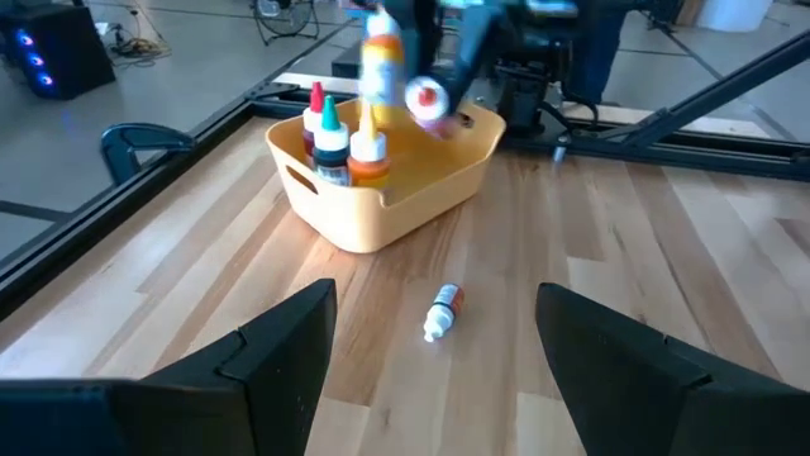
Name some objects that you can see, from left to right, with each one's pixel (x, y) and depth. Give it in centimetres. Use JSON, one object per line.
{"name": "black clamp", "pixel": [120, 143], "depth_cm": 44.3}
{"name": "orange glue bottle", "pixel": [368, 164], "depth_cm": 34.2}
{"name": "yellow plastic basket", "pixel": [429, 176], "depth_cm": 44.4}

